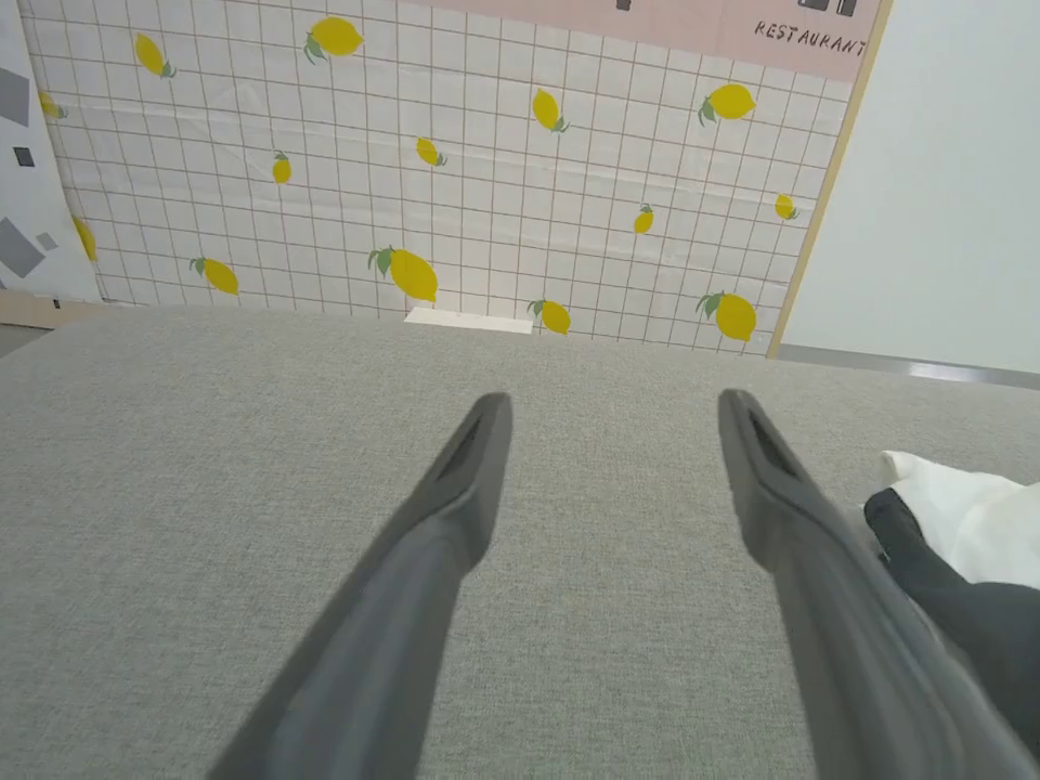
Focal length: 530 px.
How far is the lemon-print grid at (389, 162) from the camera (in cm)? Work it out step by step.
Physical span ≈ 126.8 cm
Edges: (55, 135), (816, 197)
Span in the image = sqrt((816 - 55)^2 + (197 - 135)^2) = 764 px
Depth = focal length * physical span / span in the image = 530 * 126.8 / 764 = 88.0 cm
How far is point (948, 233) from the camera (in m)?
1.08
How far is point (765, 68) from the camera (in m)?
0.80
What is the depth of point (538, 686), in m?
0.20
